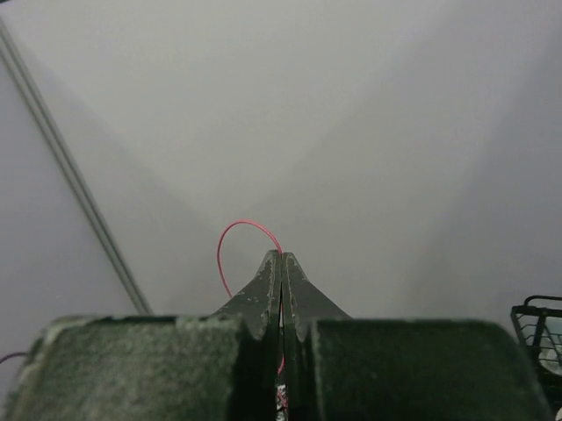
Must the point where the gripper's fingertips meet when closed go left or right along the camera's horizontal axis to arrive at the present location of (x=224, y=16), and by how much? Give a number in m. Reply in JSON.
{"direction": "left", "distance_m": 0.109}

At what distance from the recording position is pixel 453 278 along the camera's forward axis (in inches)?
30.22

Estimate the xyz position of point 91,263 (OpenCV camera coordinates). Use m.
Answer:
(-0.553, 0.142, 0.979)

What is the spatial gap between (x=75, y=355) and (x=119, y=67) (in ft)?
2.789

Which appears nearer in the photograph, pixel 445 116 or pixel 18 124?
pixel 445 116

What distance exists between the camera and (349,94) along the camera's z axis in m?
0.632

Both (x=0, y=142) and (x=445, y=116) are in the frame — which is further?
(x=0, y=142)

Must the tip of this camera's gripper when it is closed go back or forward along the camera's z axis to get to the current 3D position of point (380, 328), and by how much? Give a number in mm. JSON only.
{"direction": "back", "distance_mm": 116}

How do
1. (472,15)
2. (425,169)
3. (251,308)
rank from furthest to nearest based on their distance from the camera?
(425,169) → (472,15) → (251,308)

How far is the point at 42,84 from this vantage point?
2.697 feet

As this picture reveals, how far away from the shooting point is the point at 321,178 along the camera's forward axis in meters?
0.735

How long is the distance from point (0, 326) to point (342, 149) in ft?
2.785

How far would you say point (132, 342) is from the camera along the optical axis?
3.3 centimetres

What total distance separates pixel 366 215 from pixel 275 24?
1.372 ft

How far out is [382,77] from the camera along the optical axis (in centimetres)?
60.3

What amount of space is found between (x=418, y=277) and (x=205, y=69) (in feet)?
2.135

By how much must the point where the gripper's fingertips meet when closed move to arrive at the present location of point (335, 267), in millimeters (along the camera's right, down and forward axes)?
(126, 111, 699)

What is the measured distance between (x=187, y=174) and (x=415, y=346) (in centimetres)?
84.6

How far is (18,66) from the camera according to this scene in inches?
31.50

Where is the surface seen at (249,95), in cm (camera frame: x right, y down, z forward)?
(-6.9, -23.9, 68.7)

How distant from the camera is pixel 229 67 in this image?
670 mm

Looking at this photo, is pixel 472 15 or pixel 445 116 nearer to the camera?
pixel 472 15

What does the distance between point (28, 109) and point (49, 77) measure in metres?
0.100

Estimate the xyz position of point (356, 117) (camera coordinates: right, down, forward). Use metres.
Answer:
(0.135, -0.184, 0.650)

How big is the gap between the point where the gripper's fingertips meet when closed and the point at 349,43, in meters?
0.556

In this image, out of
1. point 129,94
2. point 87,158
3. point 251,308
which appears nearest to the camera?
point 251,308

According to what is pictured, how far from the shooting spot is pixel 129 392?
30mm
